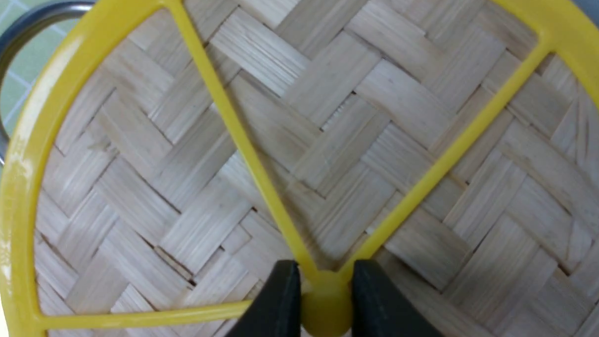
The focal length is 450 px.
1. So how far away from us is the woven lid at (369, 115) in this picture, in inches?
Roughly 4.6 inches
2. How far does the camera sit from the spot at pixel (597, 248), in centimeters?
Roughly 11.3 centimeters
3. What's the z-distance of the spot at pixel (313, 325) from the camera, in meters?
Roughly 0.103 meters
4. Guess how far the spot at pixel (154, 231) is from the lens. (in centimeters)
Roughly 12.3 centimeters
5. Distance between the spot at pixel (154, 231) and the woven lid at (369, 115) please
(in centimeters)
Roughly 6.6 centimeters
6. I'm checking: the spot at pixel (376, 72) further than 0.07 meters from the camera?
Yes
